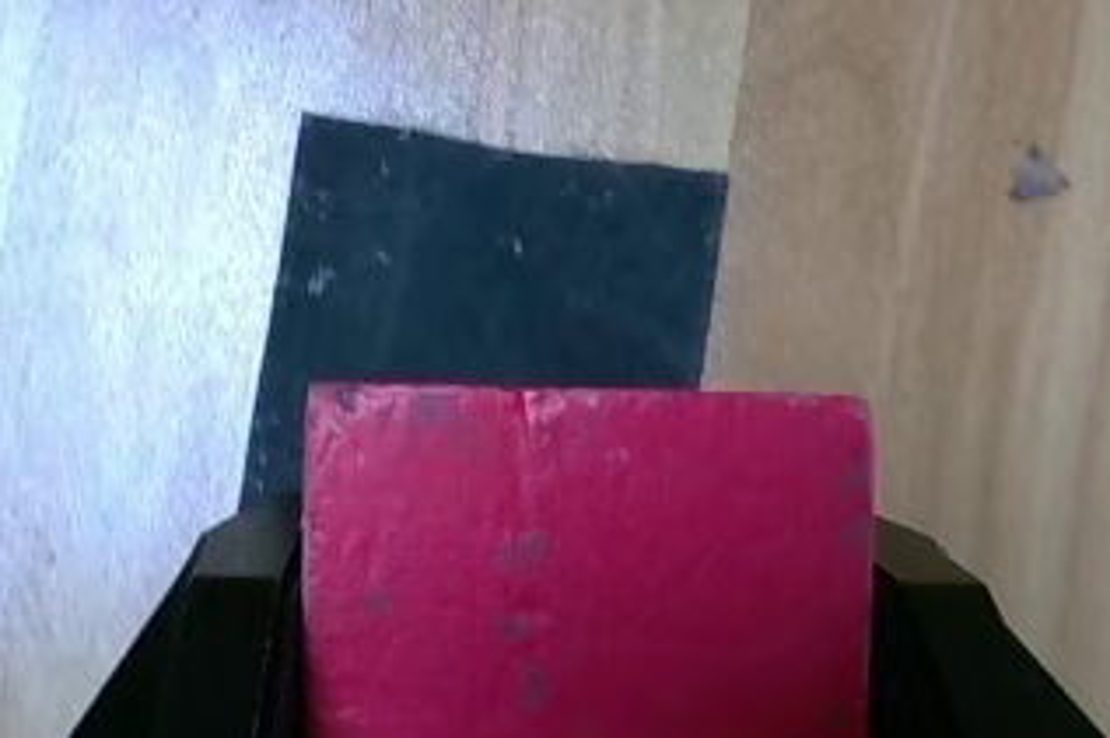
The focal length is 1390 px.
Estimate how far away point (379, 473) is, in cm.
10.3
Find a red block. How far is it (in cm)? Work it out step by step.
Location: (593, 599)
Opposite edges: (305, 667), (865, 678)
Apparent size = sqrt((865 - 305)^2 + (678 - 667)^2) = 560 px
Real size ≈ 4.2 cm
Depth = focal length * real size / apparent size = 1390 * 4.2 / 560 = 10.4 cm
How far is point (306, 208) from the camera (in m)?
0.16
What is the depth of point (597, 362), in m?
0.16
